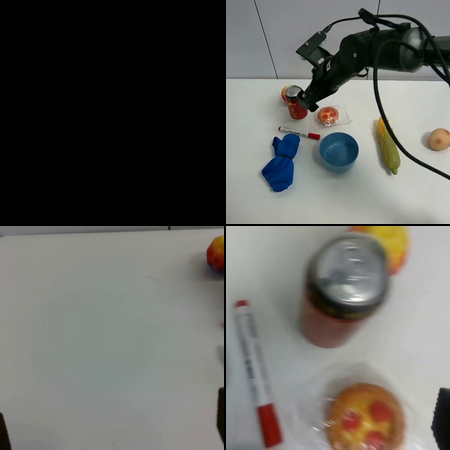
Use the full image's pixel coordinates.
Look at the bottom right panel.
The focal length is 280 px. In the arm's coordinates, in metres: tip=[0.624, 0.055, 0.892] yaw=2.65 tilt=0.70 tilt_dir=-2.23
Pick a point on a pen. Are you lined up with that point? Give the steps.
Pen: at (254, 370)
Where the gripper would land if it went straight down: (298, 419)
Error right in the picture ≈ -0.043 m
Error up in the picture ≈ 0.043 m
Picture right, in the arm's axes = (cos(yaw), sin(yaw)) = (cos(2.65), sin(2.65)) = (-0.882, 0.472)
Picture up, in the arm's axes = (-sin(yaw), cos(yaw)) = (-0.472, -0.882)
Move = error right × picture right + error up × picture up = -0.043 × (-0.882, 0.472) + 0.043 × (-0.472, -0.882) = (0.018, -0.058) m
Target = tip + move = (0.624, 0.055) + (0.018, -0.058) = (0.642, -0.003) m
Length of the move = √(0.018² + (-0.058)²) = 0.061 m
Lined up (within 0.02 m)? 0.061 ≥ 0.02, so no
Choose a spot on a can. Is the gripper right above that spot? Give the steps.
Can: at (343, 286)
Where the gripper would land if it went straight down: (298, 419)
Error right in the picture ≈ 0.019 m
Error up in the picture ≈ 0.082 m
Picture right, in the arm's axes = (cos(yaw), sin(yaw)) = (cos(2.65), sin(2.65)) = (-0.882, 0.472)
Picture up, in the arm's axes = (-sin(yaw), cos(yaw)) = (-0.472, -0.882)
Move = error right × picture right + error up × picture up = 0.019 × (-0.882, 0.472) + 0.082 × (-0.472, -0.882) = (-0.055, -0.063) m
Target = tip + move = (0.624, 0.055) + (-0.055, -0.063) = (0.569, -0.008) m
Length of the move = √((-0.055)² + (-0.063)²) = 0.084 m
Lined up (within 0.02 m)? 0.084 ≥ 0.02, so no
